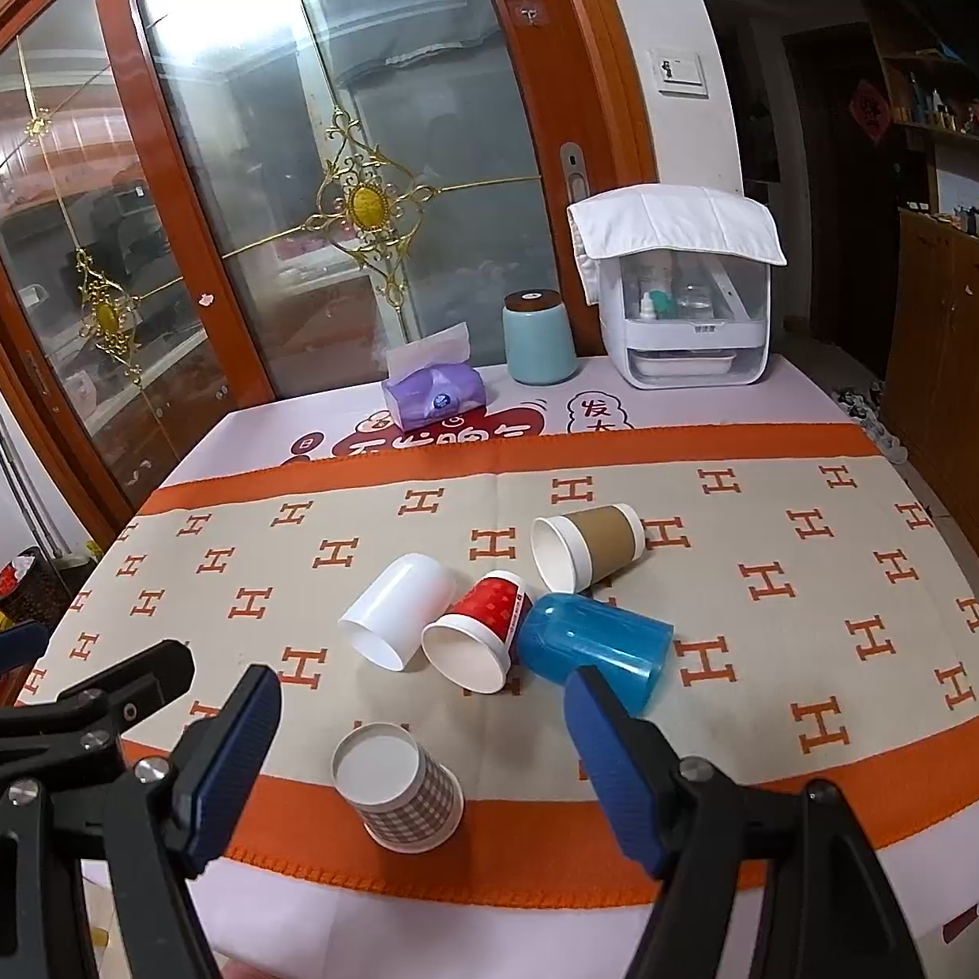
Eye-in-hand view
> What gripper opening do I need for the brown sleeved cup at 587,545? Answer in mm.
63 mm
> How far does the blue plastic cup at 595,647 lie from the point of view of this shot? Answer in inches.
I'd estimate 12.3 in.
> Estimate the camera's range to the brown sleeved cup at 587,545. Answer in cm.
About 37.6 cm from the camera.
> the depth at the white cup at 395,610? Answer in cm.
Around 38.3 cm.
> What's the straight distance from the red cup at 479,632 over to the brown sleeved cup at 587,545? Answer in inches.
About 4.7 in, straight-line.
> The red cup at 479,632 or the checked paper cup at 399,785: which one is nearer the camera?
The checked paper cup.
